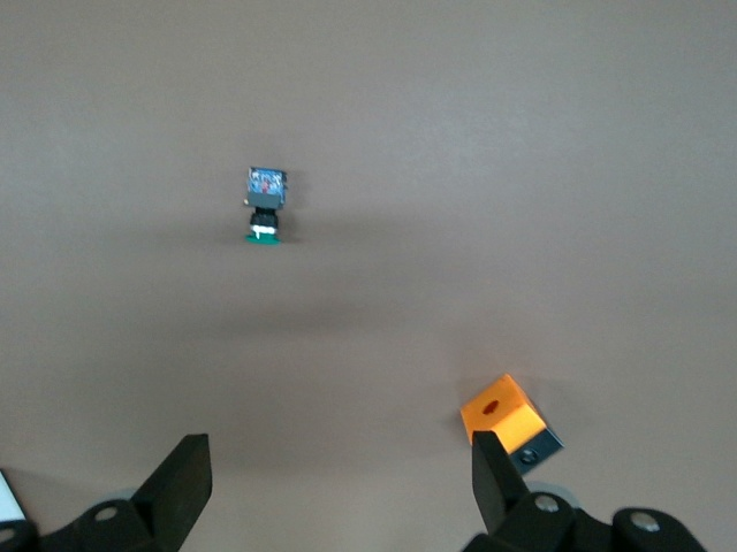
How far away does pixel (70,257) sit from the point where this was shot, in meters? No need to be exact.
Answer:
0.51 m.
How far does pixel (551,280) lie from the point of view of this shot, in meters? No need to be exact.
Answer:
0.49 m.
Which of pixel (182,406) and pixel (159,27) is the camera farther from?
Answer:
Pixel (182,406).
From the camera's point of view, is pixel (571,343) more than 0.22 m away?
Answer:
Yes.
